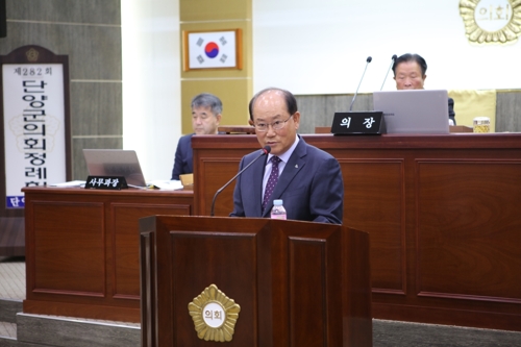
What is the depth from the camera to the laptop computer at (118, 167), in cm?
867.2
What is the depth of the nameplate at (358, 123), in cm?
734.0
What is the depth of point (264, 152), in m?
5.301
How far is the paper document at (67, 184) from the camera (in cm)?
915.2
